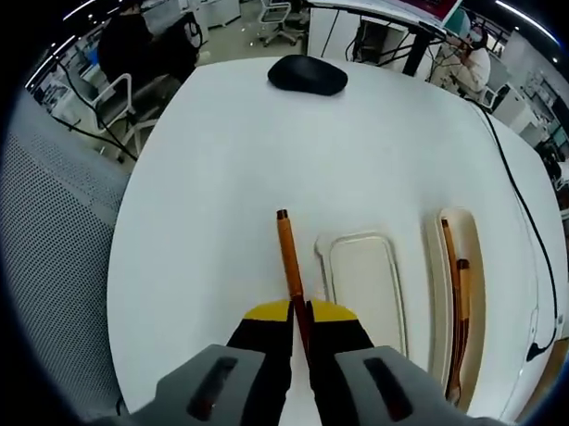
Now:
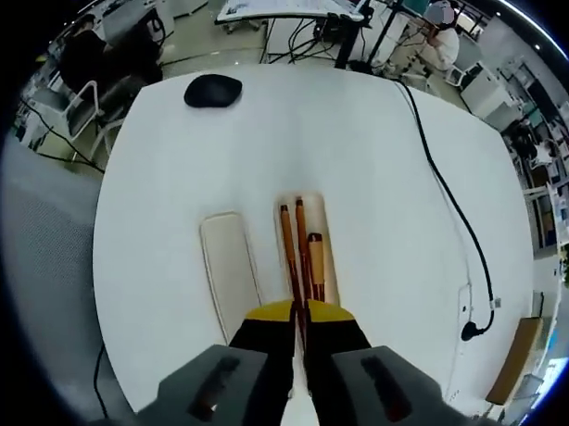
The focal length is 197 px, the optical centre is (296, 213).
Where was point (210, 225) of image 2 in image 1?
[341, 251]
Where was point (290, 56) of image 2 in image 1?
hidden
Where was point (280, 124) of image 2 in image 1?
[399, 127]
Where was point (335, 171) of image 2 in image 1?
[461, 189]
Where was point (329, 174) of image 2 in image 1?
[457, 191]
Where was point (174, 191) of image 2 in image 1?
[270, 193]
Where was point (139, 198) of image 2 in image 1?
[201, 199]
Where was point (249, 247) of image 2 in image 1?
[398, 283]
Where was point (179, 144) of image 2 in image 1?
[269, 130]
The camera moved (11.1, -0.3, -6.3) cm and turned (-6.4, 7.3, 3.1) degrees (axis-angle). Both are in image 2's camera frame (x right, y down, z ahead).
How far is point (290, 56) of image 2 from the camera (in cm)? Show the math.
Match in image 1: hidden, so can't triangulate
Depth by eye ≈ 144.6 cm
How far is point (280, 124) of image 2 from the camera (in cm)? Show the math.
Match in image 1: (399, 127)
Lens distortion: too large to triangulate
Depth by eye ≈ 25.4 cm
